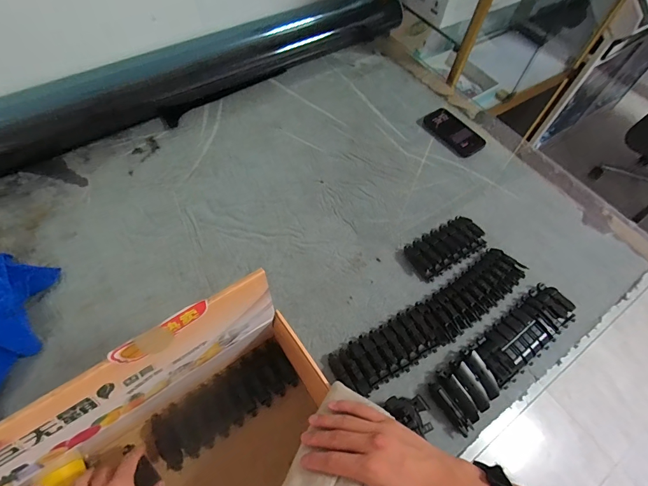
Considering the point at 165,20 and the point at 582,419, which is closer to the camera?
the point at 165,20

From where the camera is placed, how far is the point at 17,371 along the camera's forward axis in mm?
563

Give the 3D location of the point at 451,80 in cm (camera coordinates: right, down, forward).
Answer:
(38.4, -49.0, 107.3)

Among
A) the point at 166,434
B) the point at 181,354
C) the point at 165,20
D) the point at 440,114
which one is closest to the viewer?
the point at 181,354

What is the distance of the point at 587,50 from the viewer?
1.717 m

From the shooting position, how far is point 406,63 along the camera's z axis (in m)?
1.139

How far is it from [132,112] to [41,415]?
0.736 metres

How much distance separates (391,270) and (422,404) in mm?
249

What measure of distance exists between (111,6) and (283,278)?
3.471 ft

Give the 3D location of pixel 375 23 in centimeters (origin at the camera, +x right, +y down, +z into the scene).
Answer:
(17.0, -72.0, 116.6)

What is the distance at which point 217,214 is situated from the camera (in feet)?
2.448

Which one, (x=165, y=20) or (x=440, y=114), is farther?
(x=165, y=20)

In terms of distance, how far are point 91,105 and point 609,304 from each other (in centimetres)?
118.4

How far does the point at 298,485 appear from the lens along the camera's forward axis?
380 mm

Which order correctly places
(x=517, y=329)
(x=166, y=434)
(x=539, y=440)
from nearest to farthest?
(x=166, y=434), (x=517, y=329), (x=539, y=440)

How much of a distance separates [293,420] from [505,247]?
51.8cm

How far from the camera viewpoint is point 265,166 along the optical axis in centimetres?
82.2

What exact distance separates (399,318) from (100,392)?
45.0 centimetres

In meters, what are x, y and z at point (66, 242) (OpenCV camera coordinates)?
(-0.497, -0.001, 0.688)

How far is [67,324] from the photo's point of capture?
607 mm

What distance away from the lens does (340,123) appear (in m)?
0.918

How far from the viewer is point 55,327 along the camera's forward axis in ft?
1.981

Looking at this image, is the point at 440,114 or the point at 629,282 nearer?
the point at 629,282
